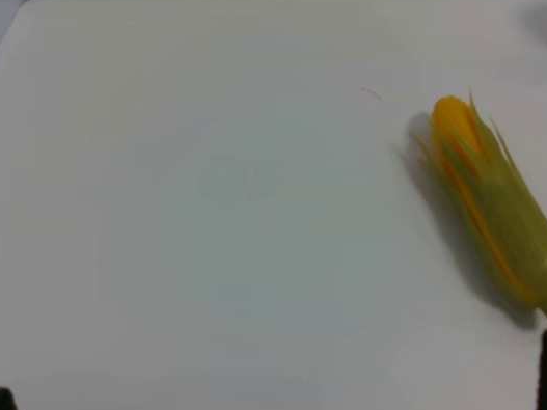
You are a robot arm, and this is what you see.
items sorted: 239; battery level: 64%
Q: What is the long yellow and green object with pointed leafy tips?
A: An ear of corn in its husk
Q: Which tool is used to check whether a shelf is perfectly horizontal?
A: A spirit level
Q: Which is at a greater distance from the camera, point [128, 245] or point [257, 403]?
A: Point [128, 245]
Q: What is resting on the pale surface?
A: An ear of corn is lying on the pale surface.
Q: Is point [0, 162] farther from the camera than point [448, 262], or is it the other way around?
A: Point [0, 162]
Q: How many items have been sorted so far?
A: 239 items
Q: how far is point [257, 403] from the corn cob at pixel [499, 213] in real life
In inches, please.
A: Roughly 7.8 in
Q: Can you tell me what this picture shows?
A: An ear of corn, partly wrapped in green husk, lies near the right side of a plain whitish surface.
